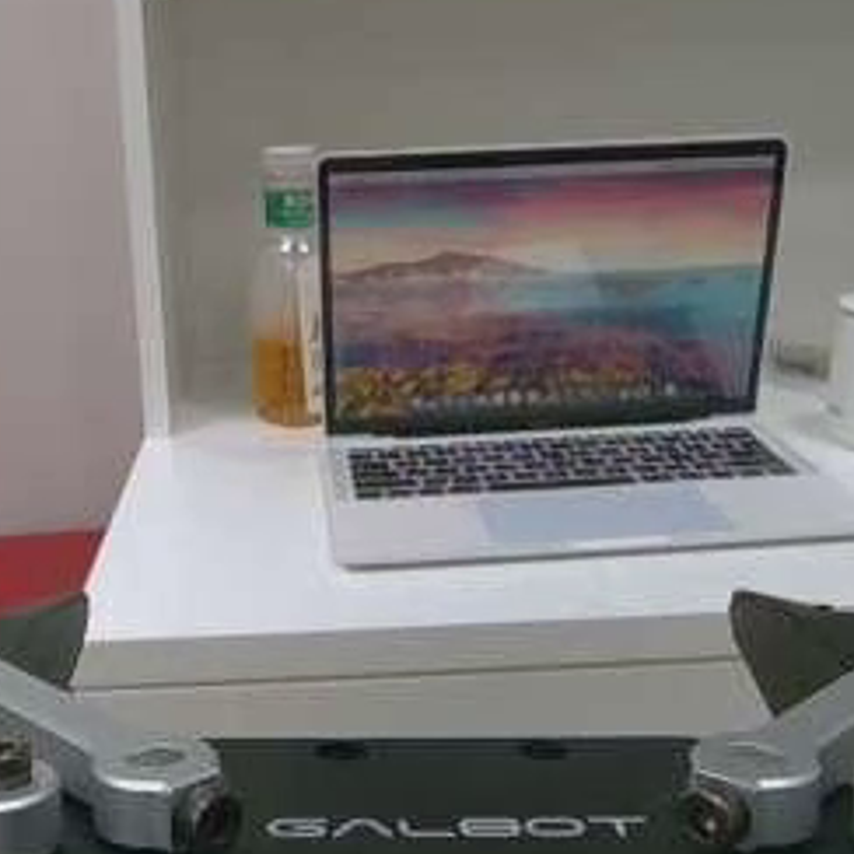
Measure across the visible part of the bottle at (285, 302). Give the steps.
Physical span ~ 20.2 cm
Edges: (285, 148), (285, 425)
Span in the image = 425 - 148 = 277 px
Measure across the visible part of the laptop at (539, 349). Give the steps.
Physical span ~ 29.8 cm
Edges: (325, 363), (765, 336)
Span in the image = sqrt((765 - 325)**2 + (363 - 336)**2) = 441 px
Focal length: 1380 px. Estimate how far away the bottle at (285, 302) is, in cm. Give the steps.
Distance = focal length * physical span / span in the image = 1380 * 20.2 / 277 = 100.6 cm
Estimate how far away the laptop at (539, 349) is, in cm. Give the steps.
Distance = focal length * physical span / span in the image = 1380 * 29.8 / 441 = 93.3 cm
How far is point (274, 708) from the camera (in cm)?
68.3
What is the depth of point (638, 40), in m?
1.187
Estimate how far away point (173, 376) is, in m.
1.018
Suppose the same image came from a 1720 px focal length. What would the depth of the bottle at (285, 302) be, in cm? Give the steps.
Distance = focal length * physical span / span in the image = 1720 * 20.2 / 277 = 125.4 cm
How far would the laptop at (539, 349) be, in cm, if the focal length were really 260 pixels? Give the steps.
Distance = focal length * physical span / span in the image = 260 * 29.8 / 441 = 17.6 cm
